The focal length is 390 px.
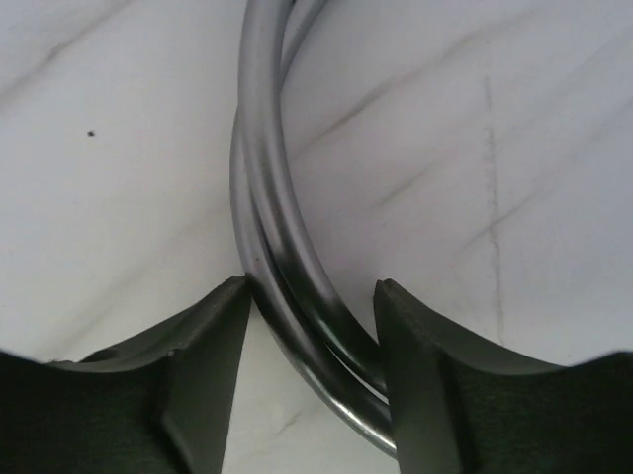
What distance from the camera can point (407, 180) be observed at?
0.496 feet

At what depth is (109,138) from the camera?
0.15 m

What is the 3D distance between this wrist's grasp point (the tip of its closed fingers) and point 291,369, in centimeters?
3.4

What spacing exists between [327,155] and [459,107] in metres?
0.06

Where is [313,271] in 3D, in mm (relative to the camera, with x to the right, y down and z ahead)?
(-2, 11, 132)

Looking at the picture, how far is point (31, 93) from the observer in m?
0.15

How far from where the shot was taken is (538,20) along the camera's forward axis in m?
0.15

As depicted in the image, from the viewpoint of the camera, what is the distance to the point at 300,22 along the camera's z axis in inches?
5.66

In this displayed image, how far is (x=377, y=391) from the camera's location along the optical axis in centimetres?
13.9

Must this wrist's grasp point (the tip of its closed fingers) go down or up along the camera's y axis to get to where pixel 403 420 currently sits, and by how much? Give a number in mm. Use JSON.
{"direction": "down", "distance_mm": 32}

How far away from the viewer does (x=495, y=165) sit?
0.15 m

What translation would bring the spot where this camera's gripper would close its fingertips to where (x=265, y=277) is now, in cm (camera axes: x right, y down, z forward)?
(-1.3, -0.5, -1.4)

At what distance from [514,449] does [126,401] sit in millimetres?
55

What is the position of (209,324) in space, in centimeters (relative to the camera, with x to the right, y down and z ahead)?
(-2.7, 2.1, 9.6)

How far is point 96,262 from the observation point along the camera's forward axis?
5.88 inches

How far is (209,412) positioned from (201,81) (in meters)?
0.12

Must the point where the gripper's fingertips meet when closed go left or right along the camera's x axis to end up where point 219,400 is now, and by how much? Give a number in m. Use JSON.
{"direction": "left", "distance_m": 0.022}

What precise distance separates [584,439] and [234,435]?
13.9 centimetres

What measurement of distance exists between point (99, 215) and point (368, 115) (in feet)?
0.36

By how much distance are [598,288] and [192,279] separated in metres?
0.16

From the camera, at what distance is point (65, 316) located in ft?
0.49

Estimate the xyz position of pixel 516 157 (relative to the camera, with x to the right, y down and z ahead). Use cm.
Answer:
(7.8, -3.2, 15.2)
